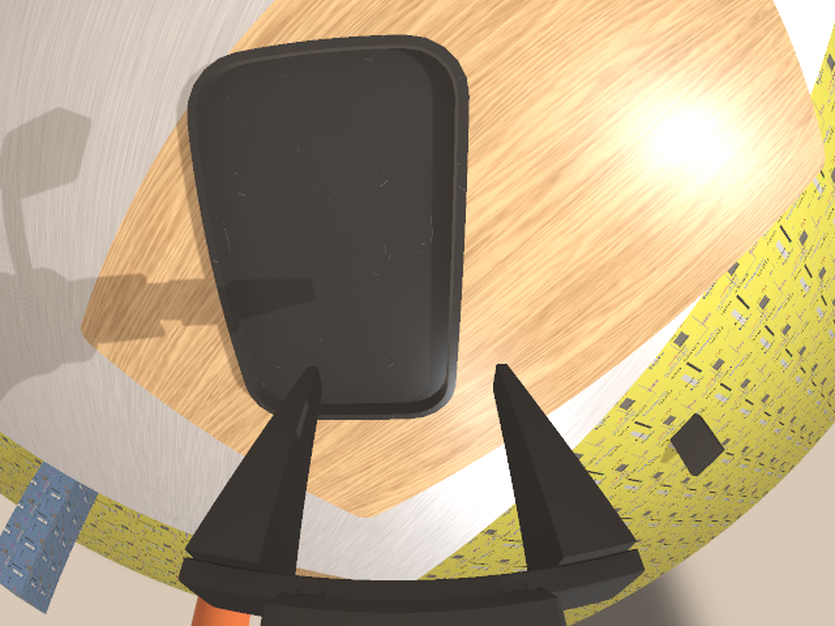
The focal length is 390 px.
Compute the lateral displacement of the tray at column 338, row 217 from the center of the fingertips.
(a) left 0.030 m
(b) right 0.030 m
(a)
Is the spot at pixel column 527, row 118 leftward or rightward of the gripper?
(a) left
(b) right
(b)
How far must the end effector move forward until its tips are level with the tray at column 338, row 217?
(a) 0.125 m
(b) 0.073 m
(b)
Is the spot at pixel column 615, row 42 rightward of where the gripper currently is?
(a) Yes
(b) No
(a)
Robot self-check: advance 0.05 m in gripper direction; still short of the spot at pixel column 527, row 118?
(a) No
(b) Yes
(b)
Is the spot at pixel column 736, row 181 still farther away than 0.06 m along the line the tool tip is pointing?
(a) No
(b) Yes
(b)
Quick check: fingertips to the spot at pixel column 615, row 42, along the approach axis, how far?
(a) 0.051 m
(b) 0.198 m
(c) 0.126 m
(d) 0.080 m
(d)
